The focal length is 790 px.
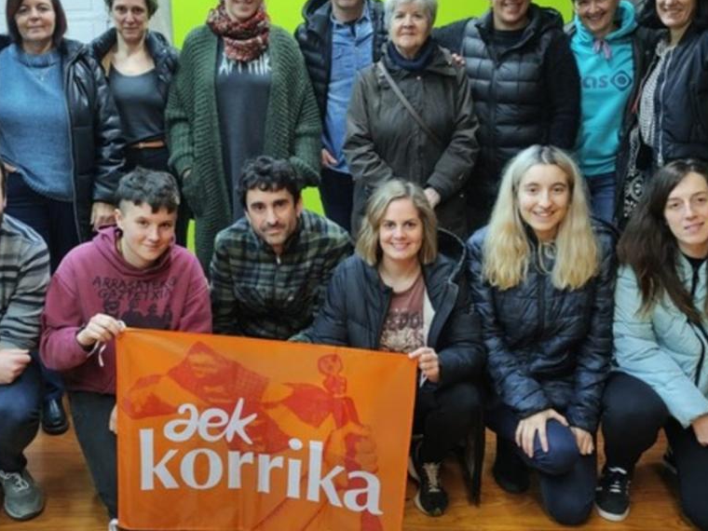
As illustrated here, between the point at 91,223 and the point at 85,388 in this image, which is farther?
the point at 91,223

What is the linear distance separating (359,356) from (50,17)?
1.58 metres

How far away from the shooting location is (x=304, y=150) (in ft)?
9.54

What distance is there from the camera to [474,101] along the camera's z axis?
2.90 metres

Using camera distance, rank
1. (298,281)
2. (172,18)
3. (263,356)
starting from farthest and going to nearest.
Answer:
1. (172,18)
2. (298,281)
3. (263,356)

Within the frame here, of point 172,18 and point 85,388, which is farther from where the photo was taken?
point 172,18

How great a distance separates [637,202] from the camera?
281 centimetres

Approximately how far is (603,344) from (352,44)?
1446 mm

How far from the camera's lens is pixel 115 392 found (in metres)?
2.32

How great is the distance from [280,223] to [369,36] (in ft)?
3.29

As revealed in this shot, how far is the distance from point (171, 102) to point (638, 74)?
5.61ft

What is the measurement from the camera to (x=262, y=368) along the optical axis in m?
2.09

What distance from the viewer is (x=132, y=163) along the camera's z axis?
287cm

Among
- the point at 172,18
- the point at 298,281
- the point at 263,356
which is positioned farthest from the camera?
the point at 172,18

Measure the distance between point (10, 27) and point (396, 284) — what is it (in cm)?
156

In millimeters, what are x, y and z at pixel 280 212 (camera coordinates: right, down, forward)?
(-217, -156, 2336)

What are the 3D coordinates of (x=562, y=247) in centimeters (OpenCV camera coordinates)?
(61, -5, 231)

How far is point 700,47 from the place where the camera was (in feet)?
8.54

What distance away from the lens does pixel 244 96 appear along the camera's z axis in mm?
2794

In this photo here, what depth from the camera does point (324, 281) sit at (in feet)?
8.27

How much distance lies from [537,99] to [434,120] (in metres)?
0.39

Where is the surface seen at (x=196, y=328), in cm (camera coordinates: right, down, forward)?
(-46, 18, 232)

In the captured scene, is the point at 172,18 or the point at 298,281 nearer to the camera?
the point at 298,281
